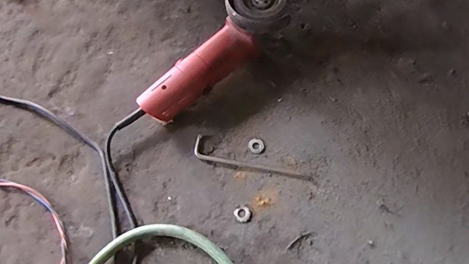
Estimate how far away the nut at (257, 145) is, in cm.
57.7
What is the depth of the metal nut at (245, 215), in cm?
53.5
